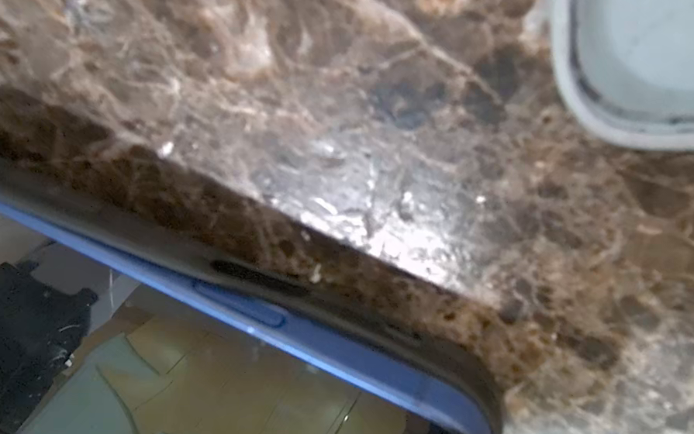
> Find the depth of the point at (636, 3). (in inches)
About 2.6 in
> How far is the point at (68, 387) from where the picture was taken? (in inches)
About 5.2 in
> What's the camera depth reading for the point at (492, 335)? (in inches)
About 3.8 in
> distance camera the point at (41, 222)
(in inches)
About 4.2 in
